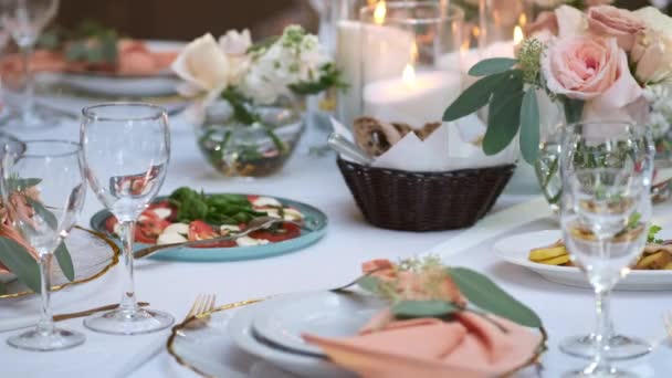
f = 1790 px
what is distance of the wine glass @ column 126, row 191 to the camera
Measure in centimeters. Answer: ~177.1 centimeters
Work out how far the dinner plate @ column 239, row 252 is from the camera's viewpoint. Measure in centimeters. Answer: ~199.1 centimeters
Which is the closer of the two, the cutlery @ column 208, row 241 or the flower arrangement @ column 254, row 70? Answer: the cutlery
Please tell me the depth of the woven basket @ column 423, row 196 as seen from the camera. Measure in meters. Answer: ~2.093 meters
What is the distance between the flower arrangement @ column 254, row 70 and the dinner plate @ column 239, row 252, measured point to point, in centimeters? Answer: ~46.6 centimeters
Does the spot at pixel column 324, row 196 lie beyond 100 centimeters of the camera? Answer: yes
